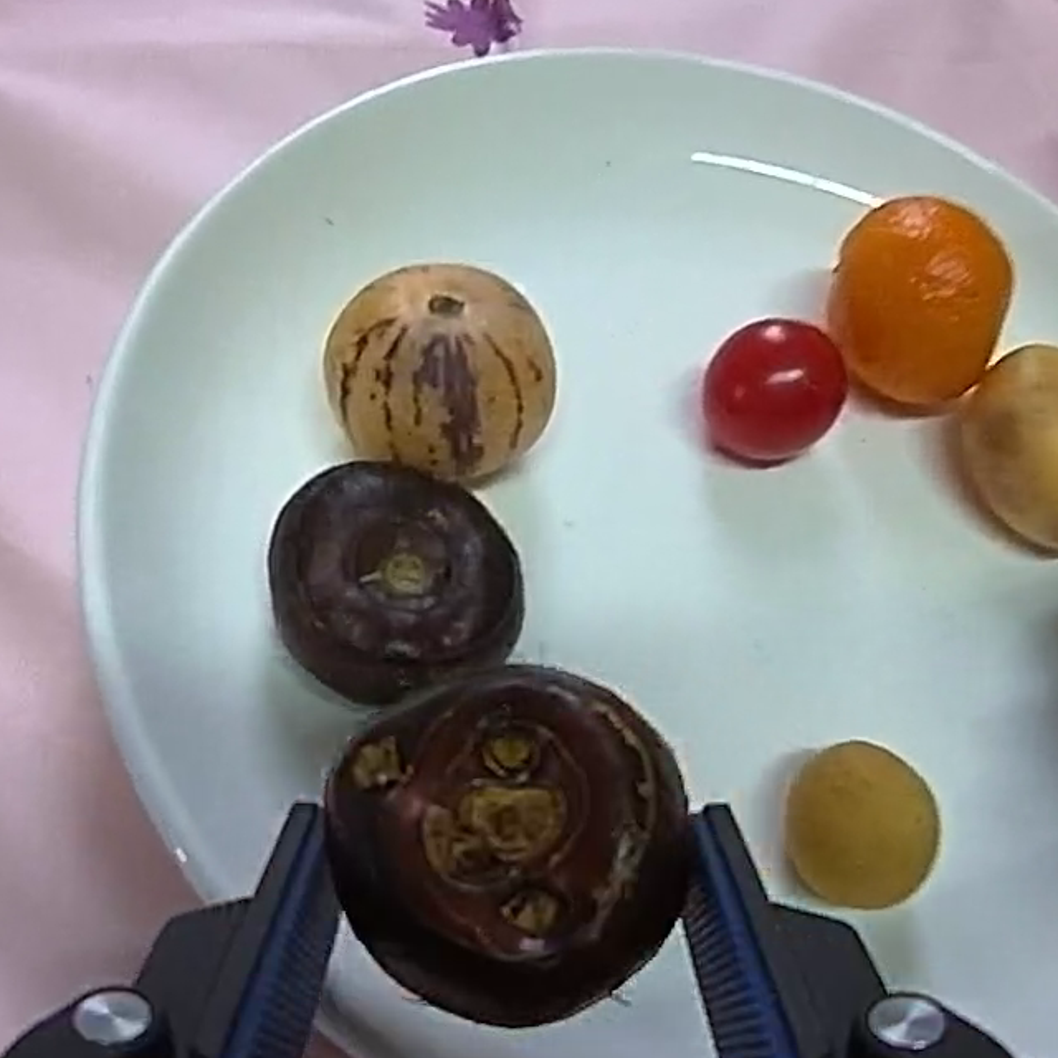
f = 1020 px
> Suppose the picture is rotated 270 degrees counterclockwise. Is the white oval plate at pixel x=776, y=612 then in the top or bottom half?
bottom
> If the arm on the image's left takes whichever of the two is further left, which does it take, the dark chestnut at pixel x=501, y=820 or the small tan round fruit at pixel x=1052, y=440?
the dark chestnut
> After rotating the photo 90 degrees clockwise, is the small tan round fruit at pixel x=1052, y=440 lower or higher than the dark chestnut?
lower
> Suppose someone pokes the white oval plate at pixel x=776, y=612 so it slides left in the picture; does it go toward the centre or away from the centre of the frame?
toward the centre
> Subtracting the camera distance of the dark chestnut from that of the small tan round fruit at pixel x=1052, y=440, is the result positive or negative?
positive
